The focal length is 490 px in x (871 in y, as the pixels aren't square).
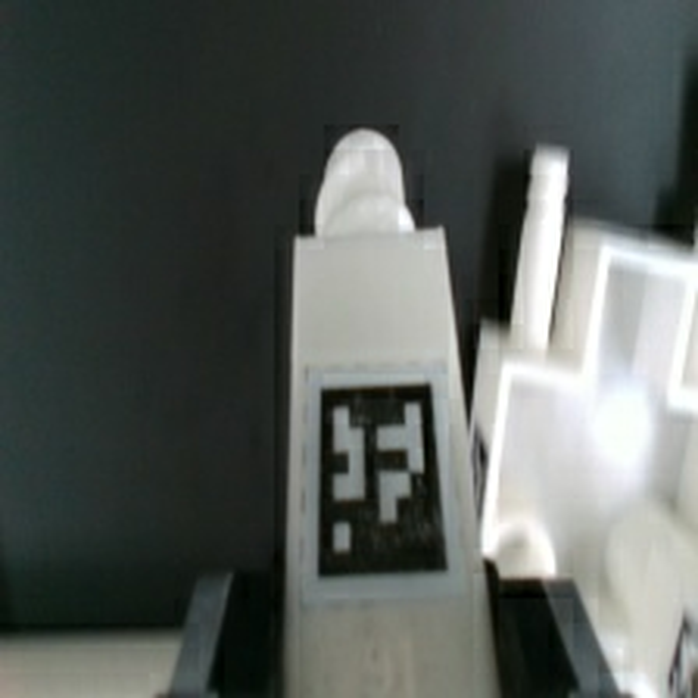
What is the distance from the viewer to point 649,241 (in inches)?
8.49

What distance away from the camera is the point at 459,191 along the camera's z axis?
0.692ft

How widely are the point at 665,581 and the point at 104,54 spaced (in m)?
0.262

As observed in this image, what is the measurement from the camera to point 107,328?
0.700ft

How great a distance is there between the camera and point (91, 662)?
0.225 m

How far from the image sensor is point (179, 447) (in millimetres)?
221

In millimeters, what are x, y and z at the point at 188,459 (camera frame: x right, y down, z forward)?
(-74, 30, 222)

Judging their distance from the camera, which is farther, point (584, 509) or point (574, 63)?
point (584, 509)

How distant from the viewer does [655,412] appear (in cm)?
22.5

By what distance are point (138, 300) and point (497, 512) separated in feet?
0.554

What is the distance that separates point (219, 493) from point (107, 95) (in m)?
0.106

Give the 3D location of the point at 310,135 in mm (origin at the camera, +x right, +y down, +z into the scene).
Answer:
(-18, -49, 206)

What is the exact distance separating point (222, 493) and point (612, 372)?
0.178m

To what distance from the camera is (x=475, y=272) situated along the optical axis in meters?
0.215

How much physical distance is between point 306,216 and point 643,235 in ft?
0.481

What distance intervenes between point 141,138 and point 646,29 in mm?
211

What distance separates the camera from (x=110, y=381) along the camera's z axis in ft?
0.710

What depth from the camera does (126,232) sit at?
20.8 centimetres

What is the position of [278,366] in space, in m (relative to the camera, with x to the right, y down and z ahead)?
(-0.033, 0.006, 0.218)
